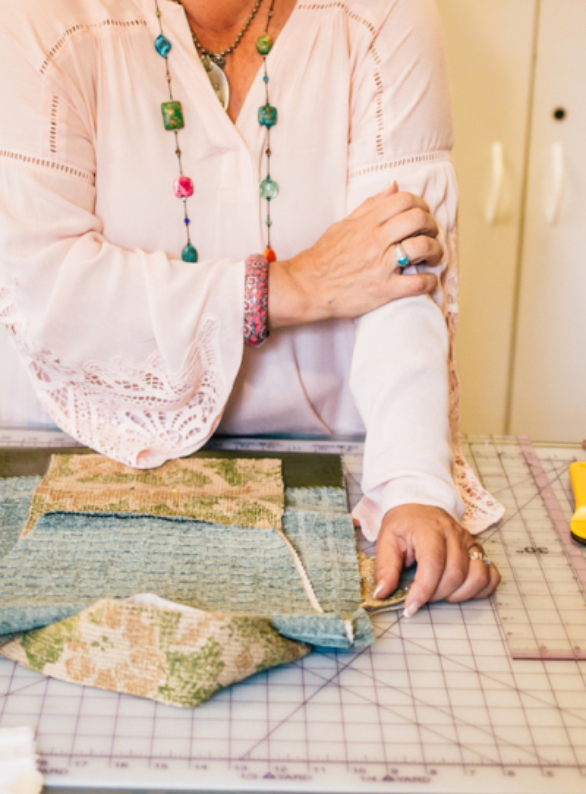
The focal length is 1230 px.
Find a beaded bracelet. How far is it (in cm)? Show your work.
Location: (255, 301)
Edge pixels: (255, 346), (257, 254)
Size in pixels = √((257 − 255)² + (346 − 254)²) = 92 px
Actual size ≈ 7.3 cm
Depth = focal length × actual size / size in pixels = 1230 × 7.3 / 92 = 97.6 cm
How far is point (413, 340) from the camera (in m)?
0.982
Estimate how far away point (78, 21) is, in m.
0.982
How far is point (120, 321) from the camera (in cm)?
96.2
